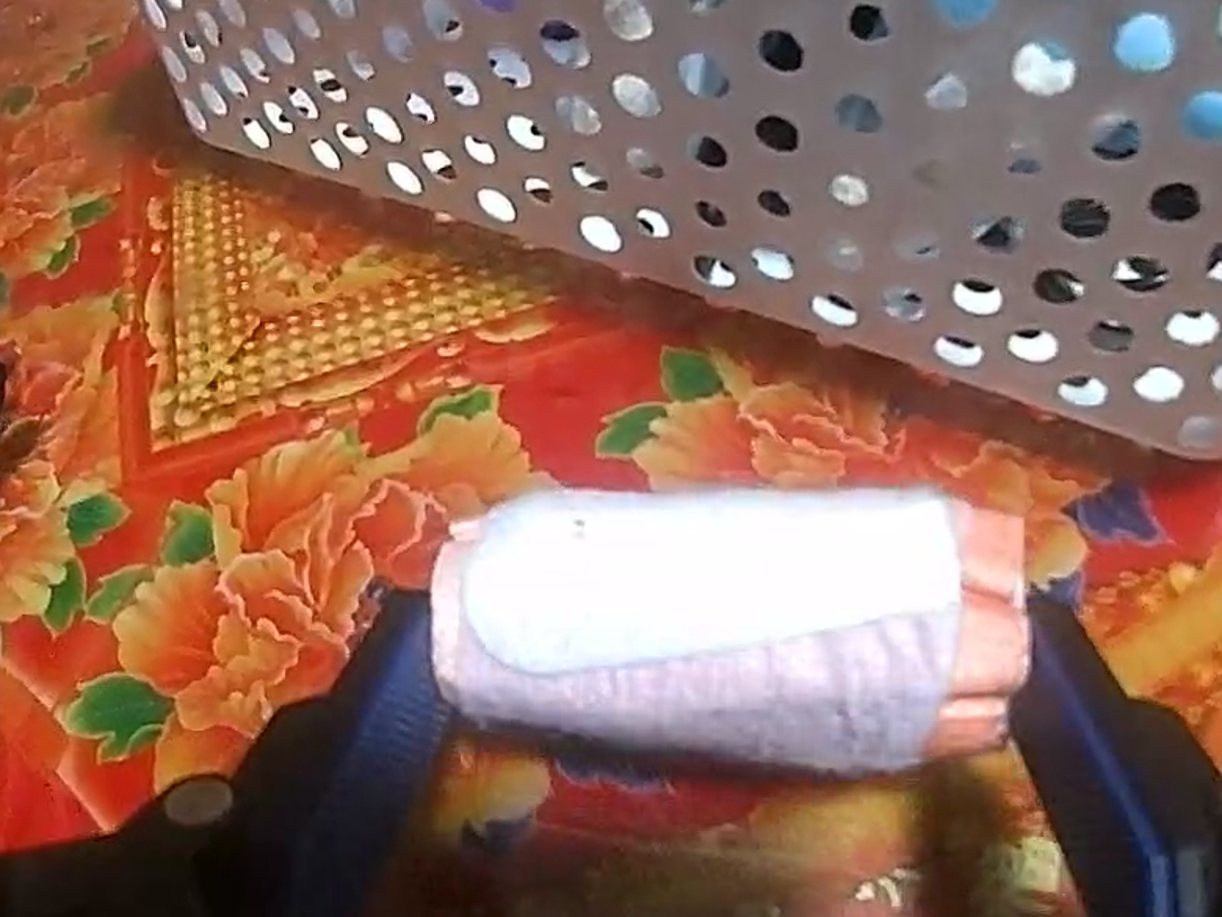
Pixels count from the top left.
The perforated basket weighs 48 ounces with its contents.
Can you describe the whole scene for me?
Two dark gripper fingers hold a whitish and pinkish rolled-looking bundle above a bright red surface printed with orange flowers and green leaves. Behind it stands a greyish plastic basket full of round holes, with light and dark things showing through.

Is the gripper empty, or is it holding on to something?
The gripper is closed around a pale bundle.

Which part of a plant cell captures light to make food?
The chloroplast

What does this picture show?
It shows a gripper holding a pale bundle over a red floral surface, next to a basket with many holes.

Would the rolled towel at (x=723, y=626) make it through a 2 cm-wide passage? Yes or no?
No.

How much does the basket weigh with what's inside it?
The basket weighs 48 ounces with its contents.

